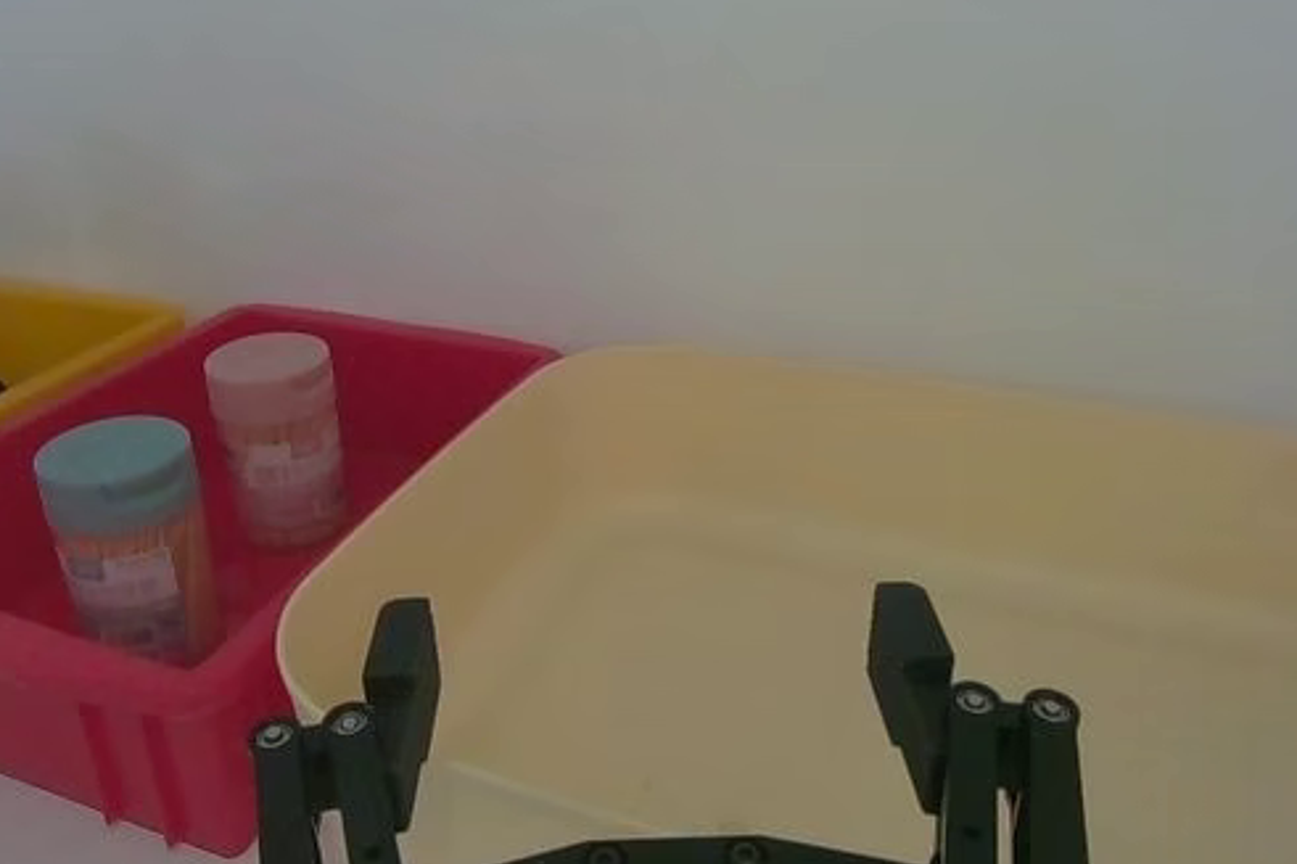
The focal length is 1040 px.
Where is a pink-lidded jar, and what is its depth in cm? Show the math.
Position in the image: (270, 379)
Endpoints: (262, 333), (297, 544)
Size in pixels = √((297 - 262)² + (544 - 333)²) = 214 px
Physical size ≈ 8.9 cm
Distance = focal length × physical size / size in pixels = 1040 × 8.9 / 214 = 43.3 cm
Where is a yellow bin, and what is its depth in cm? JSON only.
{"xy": [40, 334], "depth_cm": 53.2}
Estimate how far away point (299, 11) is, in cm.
46.1
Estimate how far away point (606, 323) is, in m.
0.479
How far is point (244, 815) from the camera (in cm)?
29.9
